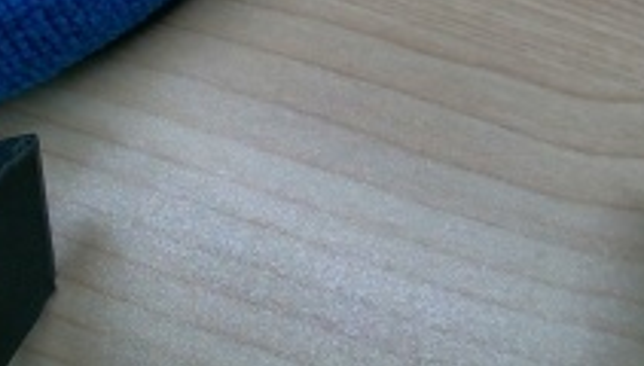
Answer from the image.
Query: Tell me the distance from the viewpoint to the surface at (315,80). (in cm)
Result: ~11.1 cm
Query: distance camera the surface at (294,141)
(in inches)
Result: ~4.2 in
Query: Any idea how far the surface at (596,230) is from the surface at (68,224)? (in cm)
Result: ~8.1 cm
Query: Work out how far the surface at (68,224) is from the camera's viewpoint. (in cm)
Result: ~10.2 cm
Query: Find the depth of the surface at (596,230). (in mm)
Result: ~103 mm
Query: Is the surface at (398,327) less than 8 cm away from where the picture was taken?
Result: no
